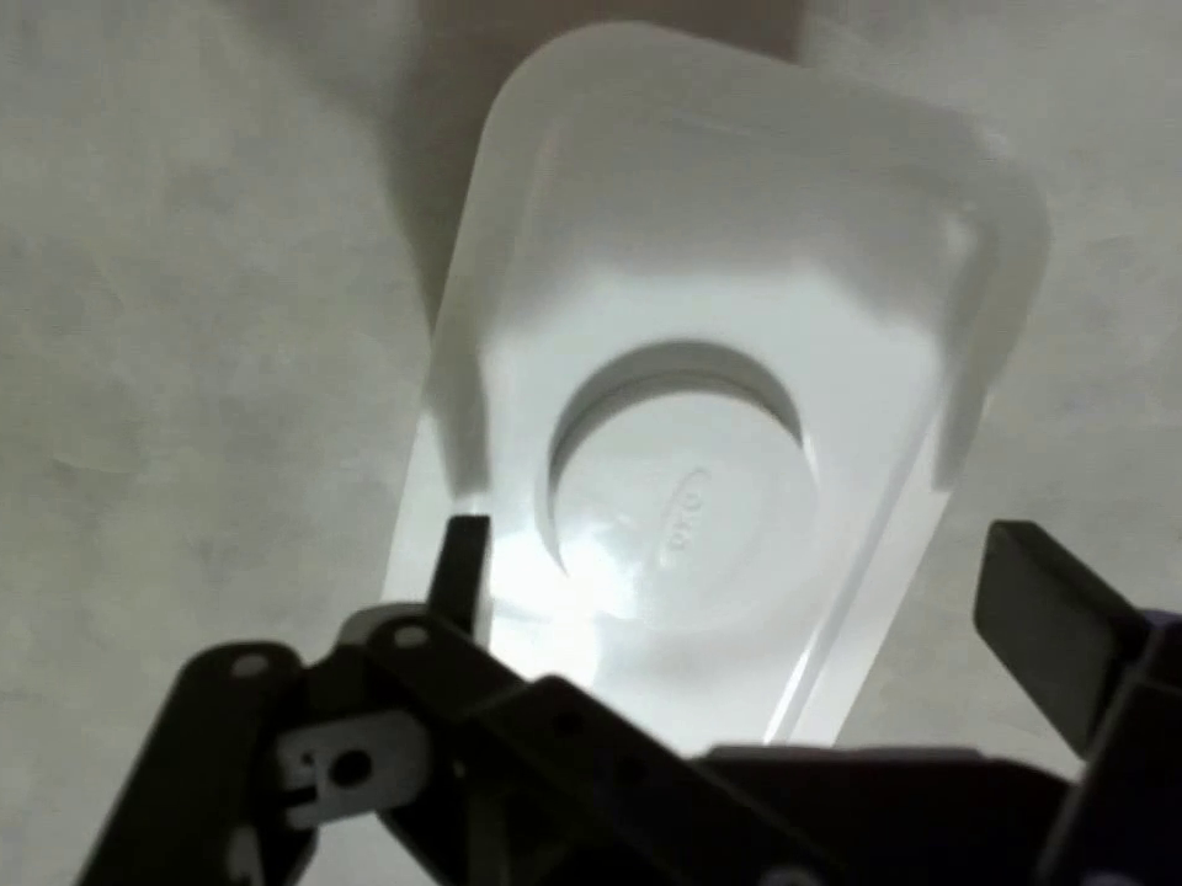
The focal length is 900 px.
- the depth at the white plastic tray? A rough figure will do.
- 7 inches
